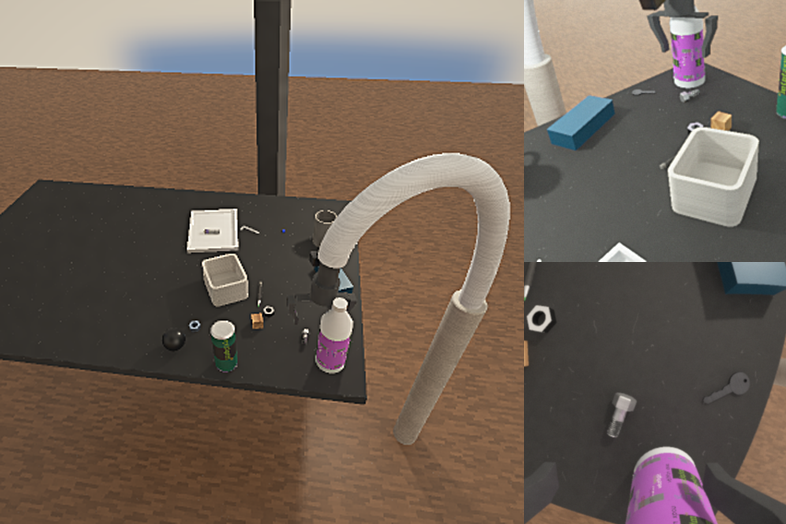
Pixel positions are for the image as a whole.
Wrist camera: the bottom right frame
Lining up the fingers on the bolt at x=620, y=412 means moving them 1.0 cm left and 2.2 cm up.
Before approaching the key at x=732, y=386, the arm must first move 10.1 cm right and 4.9 cm up.
For the TCP to aim directly at the nut at x=536, y=316, the required in-plane correction is 9.7 cm left and 12.1 cm up.
The approach-axis offset between the TCP and the key at x=732, y=386 is 8.3 cm.
